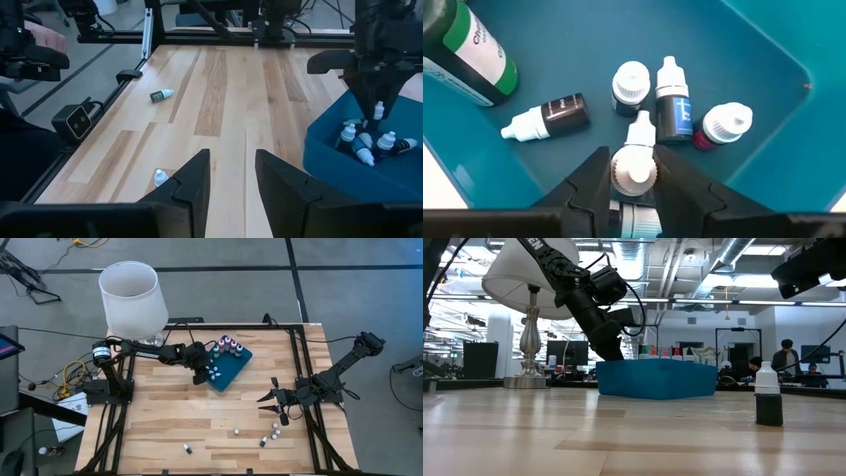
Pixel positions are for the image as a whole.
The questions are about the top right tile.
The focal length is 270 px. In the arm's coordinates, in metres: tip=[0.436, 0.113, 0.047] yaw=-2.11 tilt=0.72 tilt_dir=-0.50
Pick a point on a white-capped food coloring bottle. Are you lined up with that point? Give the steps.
White-capped food coloring bottle: pixel (633, 170)
Where the gripper would land, going straight down: (634, 159)
Error right in the image ~ 0.000 m
Error up in the image ~ -0.007 m
Image right, in the arm's axes = (cos(yaw), sin(yaw)) = (cos(-2.11), sin(-2.11)) = (-0.513, -0.858)
Image up, in the arm's axes = (-sin(yaw), cos(yaw)) = (0.858, -0.513)
Move = error right * image right + error up * image up = 0.000 * (-0.513, -0.858) + (-0.007) * (0.858, -0.513) = (-0.006, 0.004) m
Goal = tip + move = (0.436, 0.113) + (-0.006, 0.004) = (0.430, 0.117) m
Distance to move = sqrt((-0.006)**2 + 0.004**2) = 0.007 m
Lined up (within 0.02 m)? 0.007 < 0.02, so yes
